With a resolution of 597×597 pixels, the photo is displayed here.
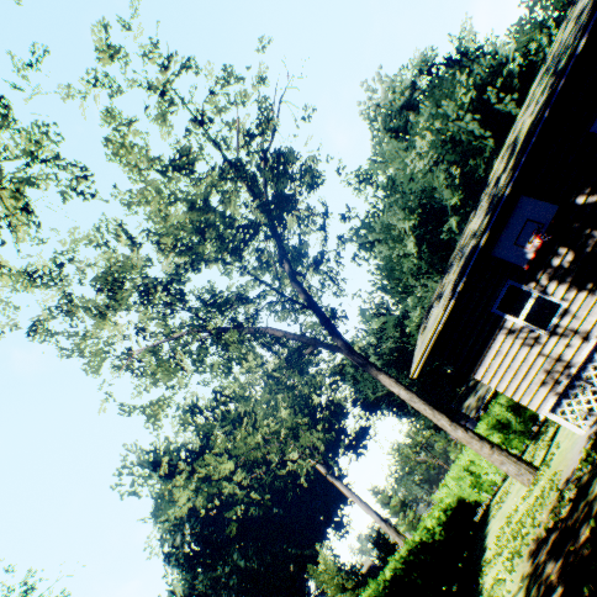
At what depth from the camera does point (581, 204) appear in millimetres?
10440

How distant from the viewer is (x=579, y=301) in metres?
10.6

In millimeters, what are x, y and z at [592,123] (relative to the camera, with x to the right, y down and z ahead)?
(7235, -4244, 10236)

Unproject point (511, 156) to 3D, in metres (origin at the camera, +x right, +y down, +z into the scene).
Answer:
(6.20, -4.10, 12.01)

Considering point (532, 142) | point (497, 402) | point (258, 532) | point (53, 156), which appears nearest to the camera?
point (532, 142)

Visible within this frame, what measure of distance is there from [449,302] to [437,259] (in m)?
21.6

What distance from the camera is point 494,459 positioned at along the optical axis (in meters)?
14.4

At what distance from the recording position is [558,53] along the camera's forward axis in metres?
11.9

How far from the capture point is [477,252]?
35.6 ft

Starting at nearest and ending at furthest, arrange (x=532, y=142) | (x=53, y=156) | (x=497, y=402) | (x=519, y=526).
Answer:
(x=532, y=142), (x=519, y=526), (x=53, y=156), (x=497, y=402)

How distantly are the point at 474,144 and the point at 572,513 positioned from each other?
2932 cm

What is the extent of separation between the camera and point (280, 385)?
68.5 ft

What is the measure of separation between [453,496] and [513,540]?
1679 centimetres

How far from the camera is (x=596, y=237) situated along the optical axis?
405 inches

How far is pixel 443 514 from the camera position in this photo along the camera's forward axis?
20.5 m

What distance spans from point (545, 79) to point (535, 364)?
823 cm

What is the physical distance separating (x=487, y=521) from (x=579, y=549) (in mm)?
16770

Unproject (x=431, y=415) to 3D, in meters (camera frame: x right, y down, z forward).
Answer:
(5.39, 4.80, 15.86)

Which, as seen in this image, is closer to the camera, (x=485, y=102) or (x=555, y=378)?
(x=555, y=378)

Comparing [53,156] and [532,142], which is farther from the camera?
[53,156]

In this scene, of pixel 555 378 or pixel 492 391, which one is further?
pixel 492 391

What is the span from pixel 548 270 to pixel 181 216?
14.4 metres

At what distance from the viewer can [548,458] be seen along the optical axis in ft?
45.2
